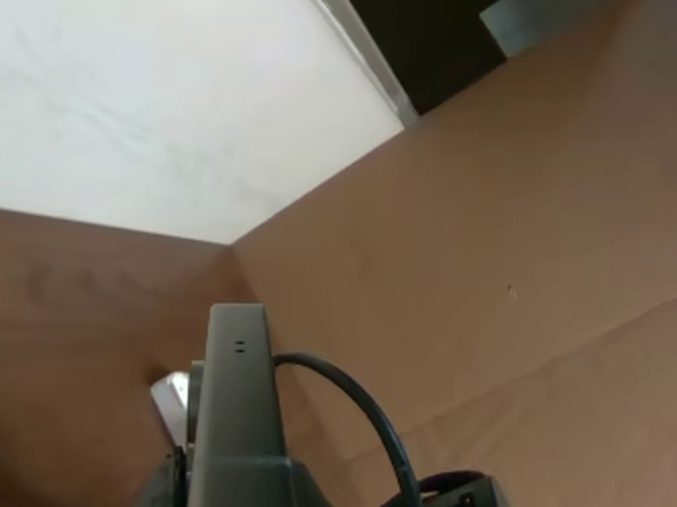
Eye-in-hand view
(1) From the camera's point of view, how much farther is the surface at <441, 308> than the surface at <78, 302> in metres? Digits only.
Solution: 0.377
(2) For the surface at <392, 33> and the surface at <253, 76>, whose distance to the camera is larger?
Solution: surface at <392, 33>
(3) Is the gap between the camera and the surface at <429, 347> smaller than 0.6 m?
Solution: No.
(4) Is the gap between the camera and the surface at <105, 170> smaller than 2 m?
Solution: Yes.
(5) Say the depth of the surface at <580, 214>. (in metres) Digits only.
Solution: 0.974
